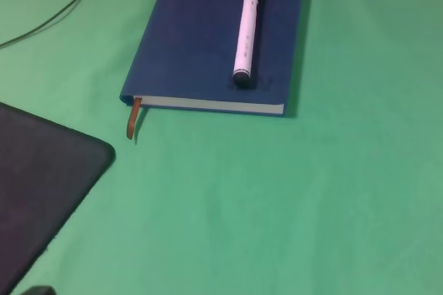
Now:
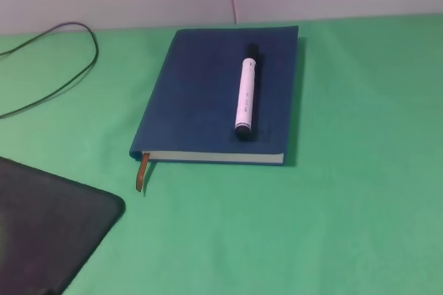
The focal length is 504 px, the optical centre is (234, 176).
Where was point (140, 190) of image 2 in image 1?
[131, 138]
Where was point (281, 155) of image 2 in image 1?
[281, 105]
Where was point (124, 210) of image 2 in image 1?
[114, 158]
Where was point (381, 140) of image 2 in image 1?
[388, 92]
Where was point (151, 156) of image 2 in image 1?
[143, 101]
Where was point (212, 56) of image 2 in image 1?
out of view
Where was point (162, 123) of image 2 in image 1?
[155, 66]
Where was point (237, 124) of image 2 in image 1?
[235, 70]
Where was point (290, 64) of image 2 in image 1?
[295, 4]
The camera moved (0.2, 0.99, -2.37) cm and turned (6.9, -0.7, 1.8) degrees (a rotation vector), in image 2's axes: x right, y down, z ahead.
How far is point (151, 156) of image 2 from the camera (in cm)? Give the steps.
Same point in image 1: (143, 101)
Lens distortion: small
Without the rotation = (143, 101) rotated by (-6.9, 0.7, -1.8) degrees = (149, 165)
Shift in y = 165 - 156 = 9 px, too small to triangulate
Depth by eye ≈ 51.5 cm
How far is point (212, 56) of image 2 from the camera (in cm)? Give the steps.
Same point in image 1: out of view, so can't triangulate
Depth by eye ≈ 60.6 cm
